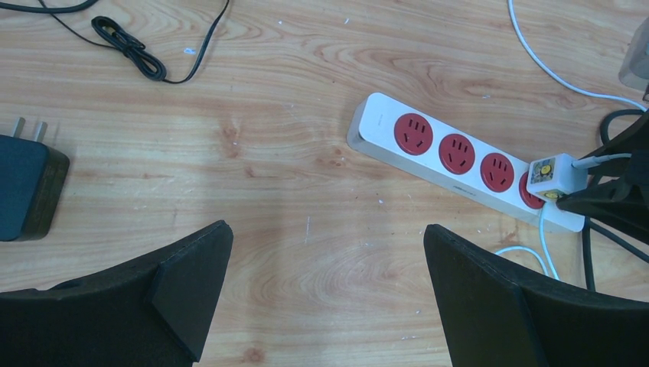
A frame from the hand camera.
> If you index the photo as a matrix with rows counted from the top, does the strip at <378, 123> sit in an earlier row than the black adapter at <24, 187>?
yes
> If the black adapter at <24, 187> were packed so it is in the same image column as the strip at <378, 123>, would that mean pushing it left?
no
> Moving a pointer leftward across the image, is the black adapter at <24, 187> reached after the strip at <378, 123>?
yes
